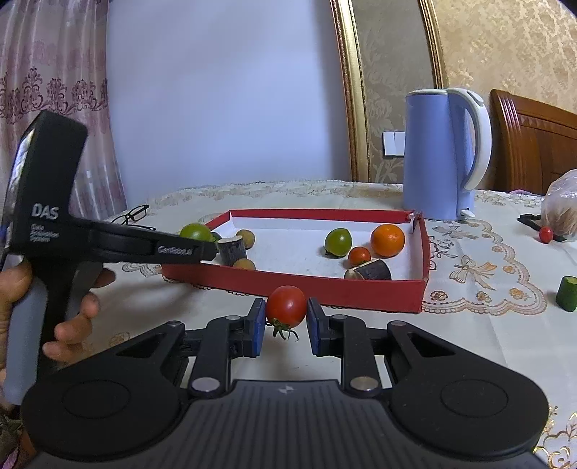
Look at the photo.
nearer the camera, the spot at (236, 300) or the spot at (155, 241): the spot at (155, 241)
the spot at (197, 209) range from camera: 651 mm
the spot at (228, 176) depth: 1171 mm
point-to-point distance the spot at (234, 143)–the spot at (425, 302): 1065 mm
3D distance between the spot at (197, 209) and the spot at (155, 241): 538 mm
